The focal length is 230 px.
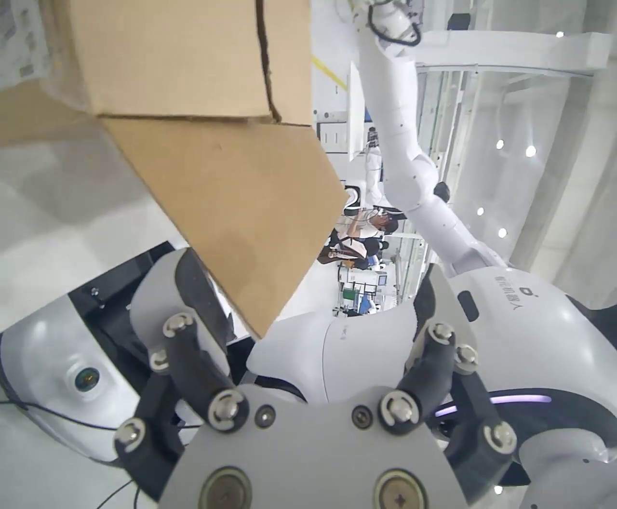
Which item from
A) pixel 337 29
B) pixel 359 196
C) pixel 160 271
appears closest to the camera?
pixel 160 271

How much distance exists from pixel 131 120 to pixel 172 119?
0.086ft

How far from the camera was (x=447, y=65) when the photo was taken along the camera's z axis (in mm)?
4381

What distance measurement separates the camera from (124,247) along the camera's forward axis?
25.2cm

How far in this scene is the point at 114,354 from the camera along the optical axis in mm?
536

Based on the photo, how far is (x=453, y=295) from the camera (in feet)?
0.34

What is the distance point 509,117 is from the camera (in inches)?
187.31

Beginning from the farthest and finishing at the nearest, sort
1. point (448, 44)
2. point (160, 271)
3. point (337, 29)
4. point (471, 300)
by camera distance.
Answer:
1. point (448, 44)
2. point (337, 29)
3. point (471, 300)
4. point (160, 271)

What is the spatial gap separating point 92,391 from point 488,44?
655.7cm

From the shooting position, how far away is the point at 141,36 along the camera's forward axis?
0.10 metres

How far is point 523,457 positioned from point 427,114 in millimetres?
7626

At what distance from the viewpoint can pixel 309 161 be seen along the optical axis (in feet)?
0.93

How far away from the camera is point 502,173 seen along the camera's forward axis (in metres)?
5.18

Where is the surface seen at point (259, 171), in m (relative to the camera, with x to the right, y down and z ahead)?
(-0.046, -0.069, 0.188)

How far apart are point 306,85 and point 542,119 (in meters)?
6.42

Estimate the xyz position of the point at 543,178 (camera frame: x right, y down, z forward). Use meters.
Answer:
(4.683, -1.555, 4.379)

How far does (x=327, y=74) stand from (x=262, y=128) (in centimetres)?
360.8

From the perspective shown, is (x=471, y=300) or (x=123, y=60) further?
(x=471, y=300)

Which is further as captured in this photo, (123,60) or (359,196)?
(359,196)

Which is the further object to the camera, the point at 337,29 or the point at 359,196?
the point at 337,29

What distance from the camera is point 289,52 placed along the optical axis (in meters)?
0.23

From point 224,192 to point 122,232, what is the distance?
18.6 cm

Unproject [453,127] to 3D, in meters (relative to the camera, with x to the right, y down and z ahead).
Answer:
(3.590, -3.316, 5.803)
